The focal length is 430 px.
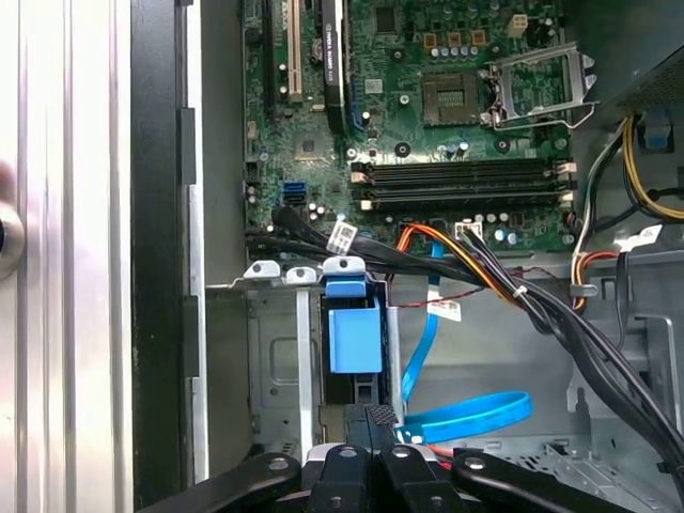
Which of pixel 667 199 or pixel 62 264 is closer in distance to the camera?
pixel 667 199

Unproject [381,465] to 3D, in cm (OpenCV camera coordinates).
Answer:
(1.1, 5.6, 11.5)

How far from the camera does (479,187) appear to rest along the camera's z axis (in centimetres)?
31.1

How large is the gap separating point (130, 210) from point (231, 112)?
0.444 ft

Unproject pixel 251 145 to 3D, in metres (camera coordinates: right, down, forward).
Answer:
(-0.067, -0.088, 0.324)

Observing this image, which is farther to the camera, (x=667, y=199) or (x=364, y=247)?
(x=667, y=199)

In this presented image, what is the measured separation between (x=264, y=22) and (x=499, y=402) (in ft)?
1.030

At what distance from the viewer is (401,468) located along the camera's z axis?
107mm

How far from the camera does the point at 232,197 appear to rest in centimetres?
26.4

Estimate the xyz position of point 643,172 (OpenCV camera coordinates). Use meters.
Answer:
(0.232, -0.068, 0.319)

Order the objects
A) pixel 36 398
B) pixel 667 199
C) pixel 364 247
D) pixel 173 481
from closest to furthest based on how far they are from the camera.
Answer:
pixel 173 481, pixel 364 247, pixel 667 199, pixel 36 398

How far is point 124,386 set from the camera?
1.104ft

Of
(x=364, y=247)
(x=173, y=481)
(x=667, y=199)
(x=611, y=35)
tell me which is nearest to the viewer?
(x=173, y=481)

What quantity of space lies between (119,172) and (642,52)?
1.236ft

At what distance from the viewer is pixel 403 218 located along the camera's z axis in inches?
11.84

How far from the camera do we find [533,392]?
321mm

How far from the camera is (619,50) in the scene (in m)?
0.264

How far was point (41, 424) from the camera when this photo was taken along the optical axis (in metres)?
0.337

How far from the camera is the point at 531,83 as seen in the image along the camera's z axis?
1.034 ft

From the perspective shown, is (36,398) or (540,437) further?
(36,398)

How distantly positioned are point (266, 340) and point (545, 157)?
251 millimetres

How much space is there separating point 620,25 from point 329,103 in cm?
18.8

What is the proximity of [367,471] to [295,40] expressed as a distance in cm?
30.8
